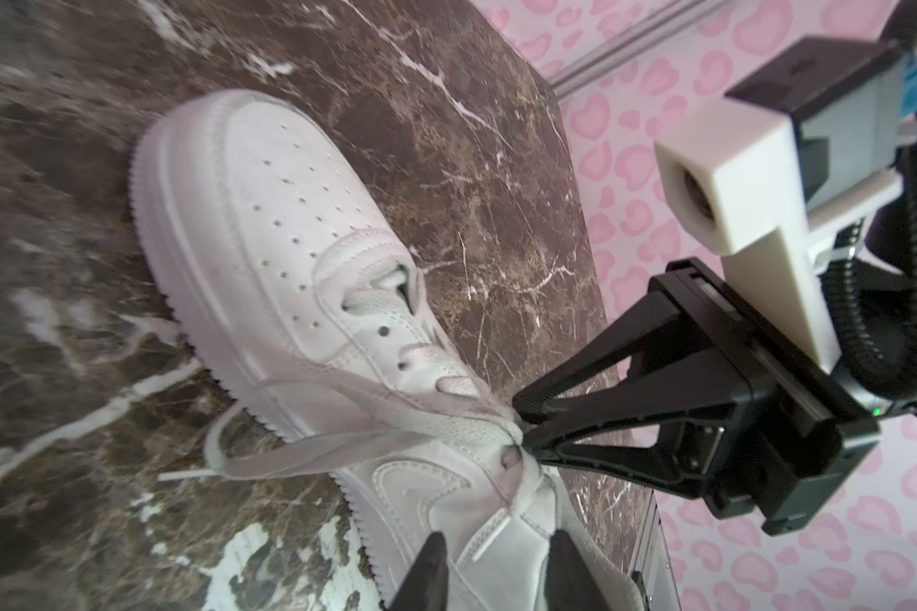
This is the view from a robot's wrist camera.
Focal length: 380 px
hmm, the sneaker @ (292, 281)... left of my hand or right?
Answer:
It's left for the sneaker @ (292, 281).
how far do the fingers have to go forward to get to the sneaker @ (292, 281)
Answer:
61 mm along the approach axis.
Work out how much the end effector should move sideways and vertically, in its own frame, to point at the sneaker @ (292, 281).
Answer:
You'd move 67 mm left and 46 mm up.
